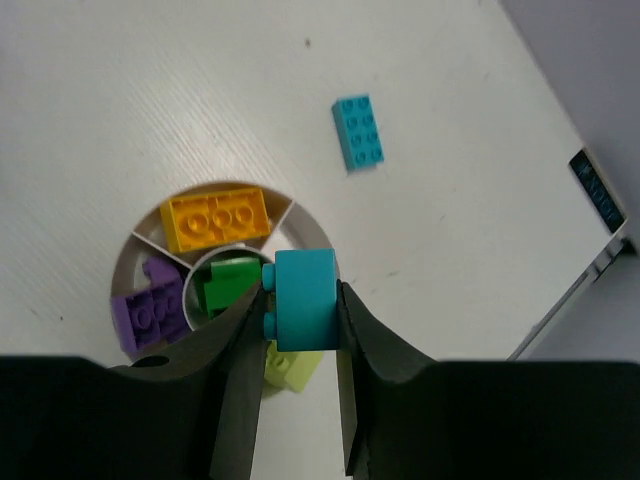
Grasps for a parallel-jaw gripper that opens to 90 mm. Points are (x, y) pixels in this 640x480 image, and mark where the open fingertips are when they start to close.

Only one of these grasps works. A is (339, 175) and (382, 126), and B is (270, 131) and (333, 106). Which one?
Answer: A

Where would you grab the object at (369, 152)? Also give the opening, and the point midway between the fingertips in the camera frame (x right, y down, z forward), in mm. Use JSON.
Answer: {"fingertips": [[330, 140], [380, 130]], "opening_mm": 54, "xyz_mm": [34, -105, 372]}

